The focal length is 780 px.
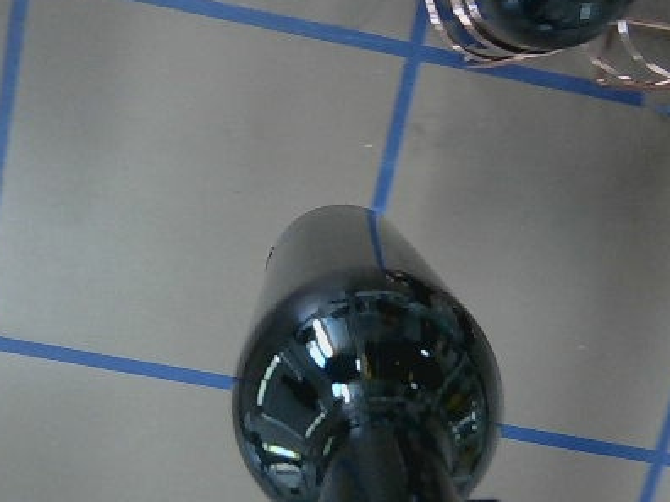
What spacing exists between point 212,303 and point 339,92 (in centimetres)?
16.2

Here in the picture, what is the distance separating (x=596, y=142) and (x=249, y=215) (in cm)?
23.2

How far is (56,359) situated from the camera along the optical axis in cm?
52.6

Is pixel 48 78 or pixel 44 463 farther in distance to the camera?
pixel 44 463

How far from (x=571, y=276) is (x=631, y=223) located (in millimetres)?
53

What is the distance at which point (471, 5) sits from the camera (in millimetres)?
371

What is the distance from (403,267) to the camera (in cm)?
22.4

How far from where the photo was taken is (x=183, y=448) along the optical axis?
542 mm

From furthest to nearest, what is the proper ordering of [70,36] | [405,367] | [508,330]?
1. [508,330]
2. [70,36]
3. [405,367]

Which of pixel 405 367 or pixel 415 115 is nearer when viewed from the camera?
pixel 405 367

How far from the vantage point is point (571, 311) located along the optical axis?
53.4 cm

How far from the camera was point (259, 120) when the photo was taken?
1.643 feet

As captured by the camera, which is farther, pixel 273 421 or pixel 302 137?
pixel 302 137

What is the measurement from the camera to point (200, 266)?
0.518 metres

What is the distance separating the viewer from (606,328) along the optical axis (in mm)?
537

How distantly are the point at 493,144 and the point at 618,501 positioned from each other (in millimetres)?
276

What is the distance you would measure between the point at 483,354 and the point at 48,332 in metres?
0.388

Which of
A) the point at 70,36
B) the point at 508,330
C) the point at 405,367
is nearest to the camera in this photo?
the point at 405,367

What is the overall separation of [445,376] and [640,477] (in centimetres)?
43.2

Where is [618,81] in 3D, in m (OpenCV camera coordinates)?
(0.180, -0.108, 0.496)

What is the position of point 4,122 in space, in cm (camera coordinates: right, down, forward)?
(-20.8, -8.1, 49.5)

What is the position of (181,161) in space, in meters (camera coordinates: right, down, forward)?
(-0.098, -0.058, 0.504)

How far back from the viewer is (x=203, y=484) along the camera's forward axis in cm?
54.8
